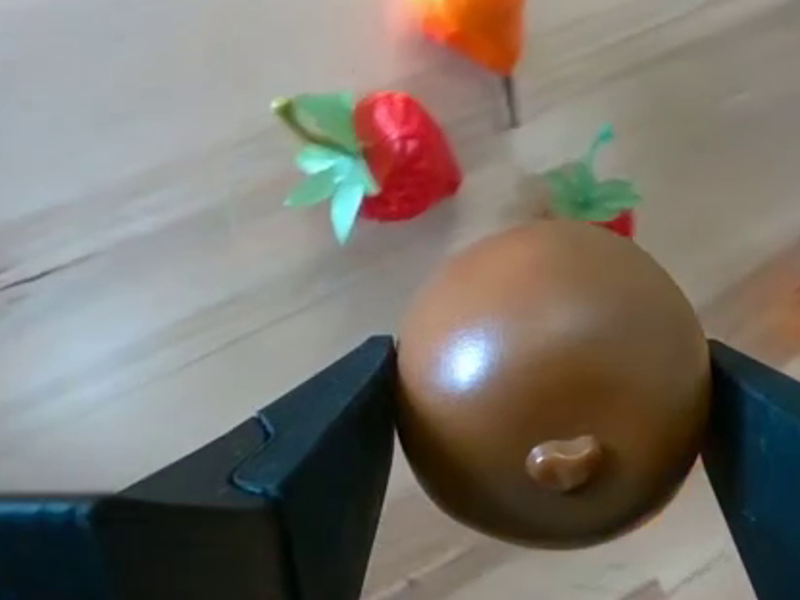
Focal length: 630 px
Query: If the smaller strawberry @ [591, 200] is ranked as less distant from the camera than the brown fruit @ [552, 354], is that ranking correct or wrong?
Result: wrong
Query: Which way, left or right, is the wrong direction to pan the camera to centre the brown fruit @ [552, 354]?
Result: left
Query: Which of the brown fruit @ [552, 354] or the smaller strawberry @ [591, 200] leaves more empty space between itself and the top of the image?
Result: the brown fruit
Query: A gripper starting at the camera moves straight at a fixed speed. Which of the smaller strawberry @ [591, 200] or the brown fruit @ [552, 354] takes more time to reach?
Result: the smaller strawberry
Query: If the photo were rotated 90 degrees clockwise, which would be further right: the smaller strawberry @ [591, 200] or the brown fruit @ [552, 354]?
Result: the smaller strawberry
